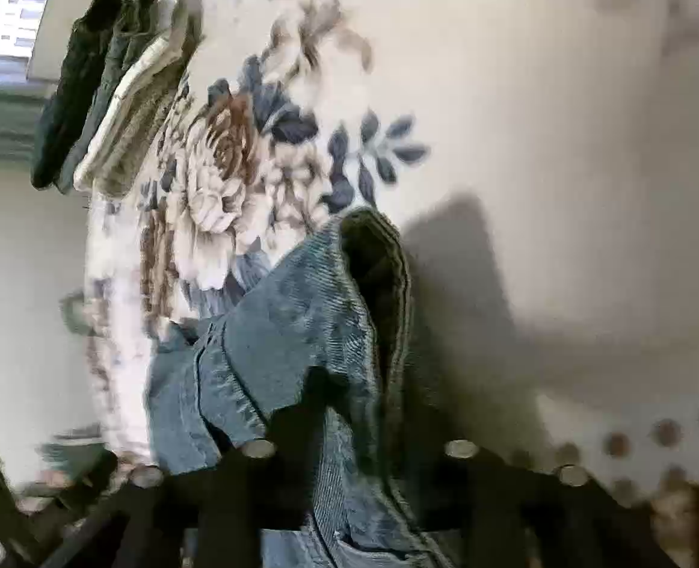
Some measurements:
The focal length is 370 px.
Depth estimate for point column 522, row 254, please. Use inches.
5 inches
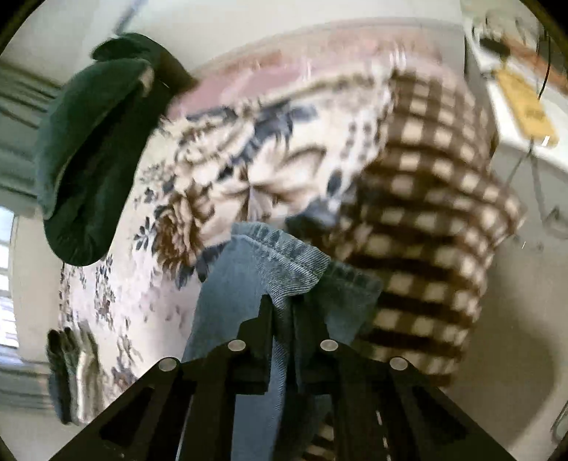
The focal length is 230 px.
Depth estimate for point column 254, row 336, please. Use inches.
3 inches
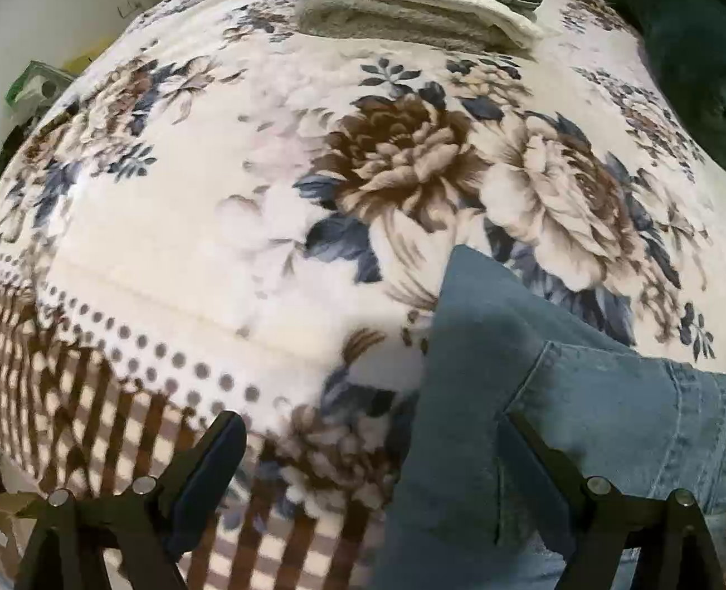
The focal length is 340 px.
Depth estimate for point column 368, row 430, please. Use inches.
8 inches
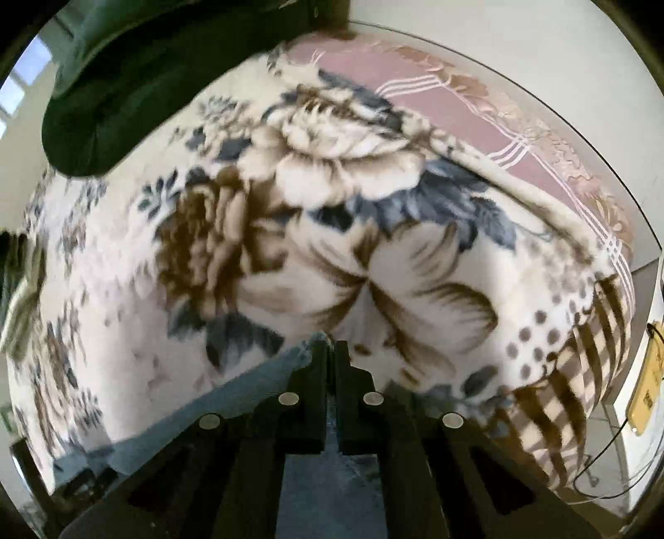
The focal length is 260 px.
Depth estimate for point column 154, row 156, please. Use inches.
6 inches
